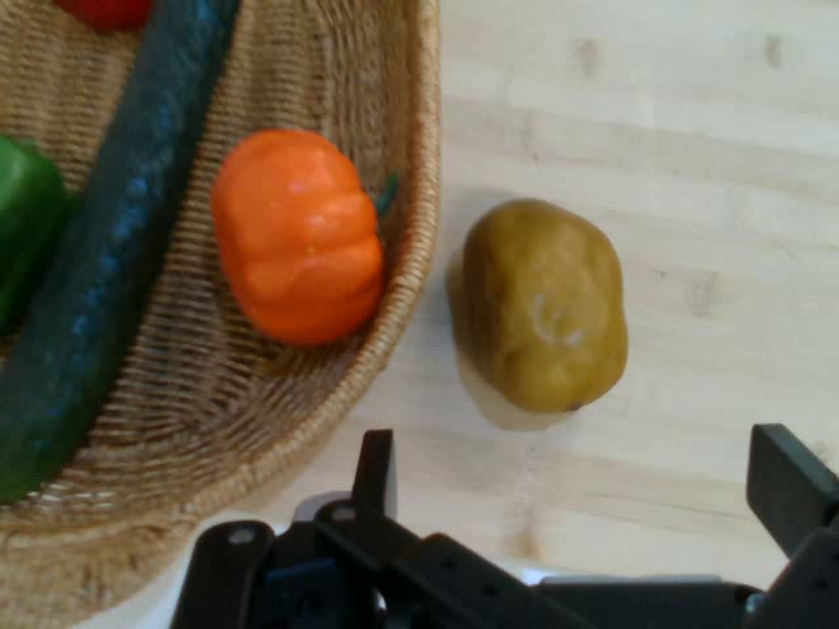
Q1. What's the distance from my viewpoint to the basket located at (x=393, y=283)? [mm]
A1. About 283mm.

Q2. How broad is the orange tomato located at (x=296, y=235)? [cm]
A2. Probably around 6.1cm.

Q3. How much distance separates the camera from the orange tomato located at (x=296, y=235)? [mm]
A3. Somewhere near 276mm.

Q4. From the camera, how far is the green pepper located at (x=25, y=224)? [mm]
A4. 301mm, roughly.

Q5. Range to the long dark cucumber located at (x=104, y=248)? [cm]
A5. Around 30.5cm.

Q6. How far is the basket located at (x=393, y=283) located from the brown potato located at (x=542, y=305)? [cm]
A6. I get 6.2cm.

